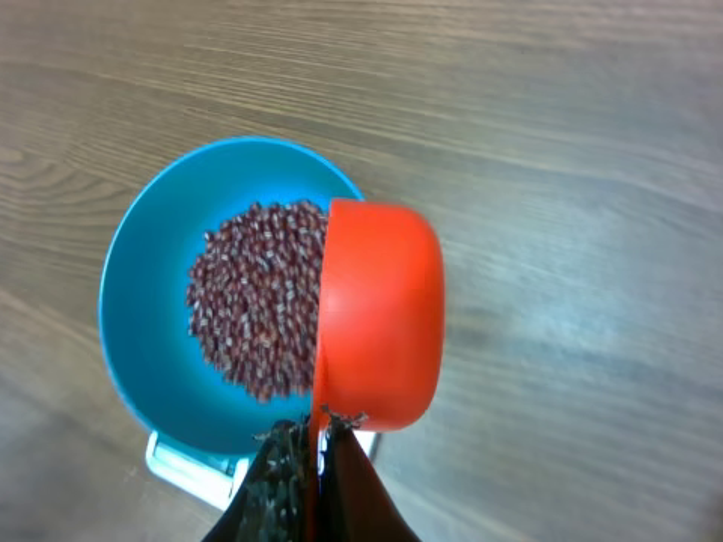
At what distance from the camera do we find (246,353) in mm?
291

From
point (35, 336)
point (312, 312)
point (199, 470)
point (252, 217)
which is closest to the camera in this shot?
point (312, 312)

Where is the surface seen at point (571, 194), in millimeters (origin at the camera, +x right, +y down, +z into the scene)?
(129, -47, 311)

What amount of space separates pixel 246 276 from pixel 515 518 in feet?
0.70

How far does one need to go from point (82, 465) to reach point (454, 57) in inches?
16.34

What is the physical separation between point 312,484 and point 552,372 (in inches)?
10.14

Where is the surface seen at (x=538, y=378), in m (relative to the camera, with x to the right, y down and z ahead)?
(0.105, 0.064, 0.300)

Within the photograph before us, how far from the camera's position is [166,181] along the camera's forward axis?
0.27 metres

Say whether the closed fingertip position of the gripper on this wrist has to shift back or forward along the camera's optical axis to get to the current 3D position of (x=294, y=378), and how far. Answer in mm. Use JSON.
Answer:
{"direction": "forward", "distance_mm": 190}

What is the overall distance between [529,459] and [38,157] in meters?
0.47

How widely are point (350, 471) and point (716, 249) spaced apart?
0.979 feet

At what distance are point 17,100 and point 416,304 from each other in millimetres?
506

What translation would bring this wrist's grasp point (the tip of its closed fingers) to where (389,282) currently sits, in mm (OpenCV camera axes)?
(14, -32, 22)

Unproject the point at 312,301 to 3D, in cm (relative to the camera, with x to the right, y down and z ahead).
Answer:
(-2.9, 1.8, 28.1)

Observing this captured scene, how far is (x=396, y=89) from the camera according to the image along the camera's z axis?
0.35 metres

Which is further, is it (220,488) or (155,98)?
(155,98)

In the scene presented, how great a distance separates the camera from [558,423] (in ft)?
0.97

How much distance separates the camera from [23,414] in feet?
1.27

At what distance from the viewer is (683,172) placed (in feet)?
0.98

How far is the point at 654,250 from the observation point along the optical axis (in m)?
0.30

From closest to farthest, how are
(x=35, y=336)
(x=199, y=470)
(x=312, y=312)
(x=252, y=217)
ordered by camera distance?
(x=312, y=312)
(x=252, y=217)
(x=199, y=470)
(x=35, y=336)

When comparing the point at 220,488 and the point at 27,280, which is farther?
the point at 27,280

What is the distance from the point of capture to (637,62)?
12.33 inches

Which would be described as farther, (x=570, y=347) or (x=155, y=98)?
(x=155, y=98)

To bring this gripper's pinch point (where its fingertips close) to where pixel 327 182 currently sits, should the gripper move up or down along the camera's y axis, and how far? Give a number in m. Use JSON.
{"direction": "up", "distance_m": 0.082}

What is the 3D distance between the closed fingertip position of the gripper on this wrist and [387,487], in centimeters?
24.1

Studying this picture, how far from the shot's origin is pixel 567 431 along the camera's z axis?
0.29 metres
